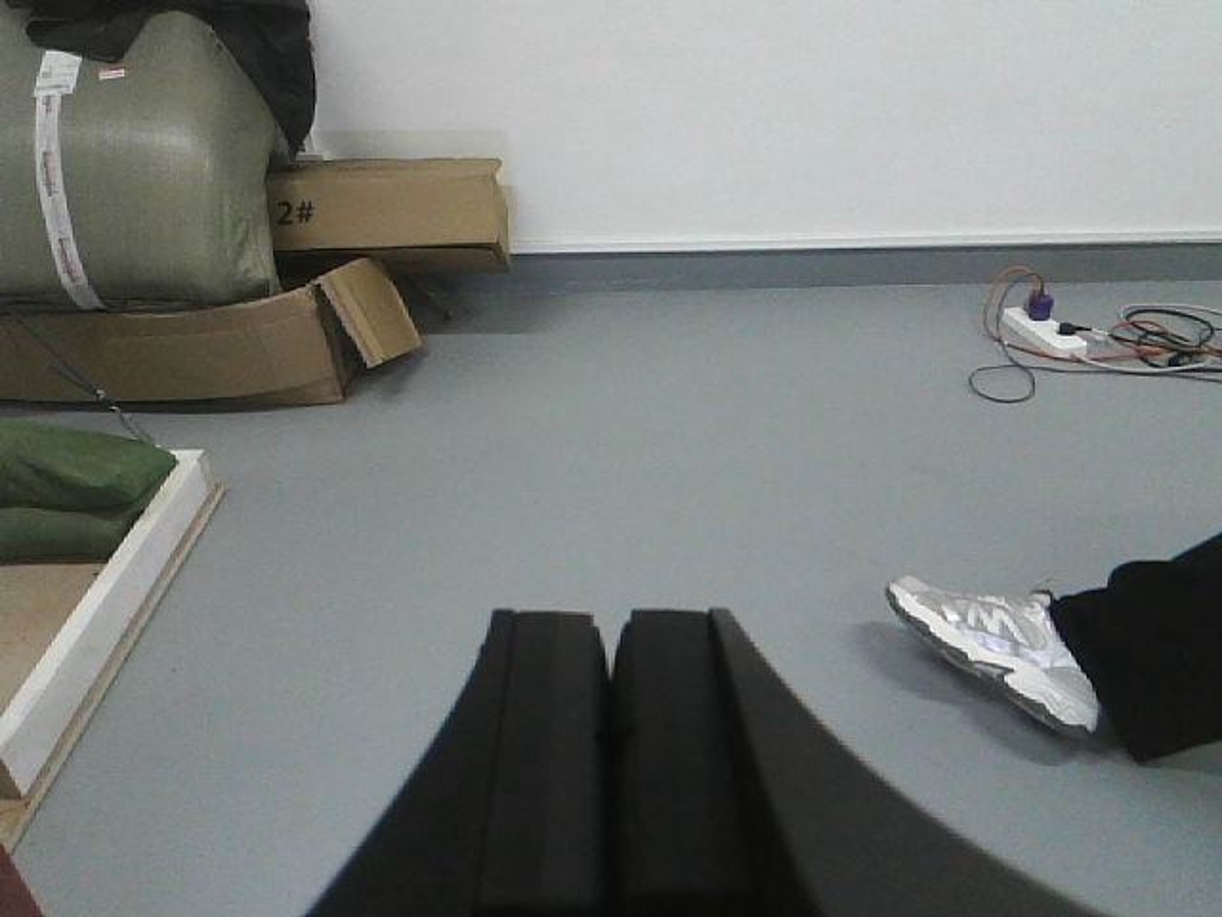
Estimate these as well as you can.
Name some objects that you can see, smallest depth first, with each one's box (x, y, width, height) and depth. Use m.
black cloth: [1050, 533, 172, 227]; 1.128 m
white sneaker: [886, 575, 214, 161]; 1.218 m
cardboard box: [0, 451, 223, 395]; 1.283 m
large green sack: [0, 418, 176, 92]; 1.463 m
green fabric bag: [0, 418, 176, 144]; 1.467 m
large green sack: [0, 504, 143, 60]; 1.490 m
large green sack: [0, 2, 279, 307]; 1.746 m
cardboard box: [0, 260, 420, 145]; 1.881 m
cardboard box: [267, 159, 243, 114]; 2.034 m
black cable: [1109, 306, 109, 63]; 2.082 m
white power strip: [1002, 308, 86, 49]; 2.126 m

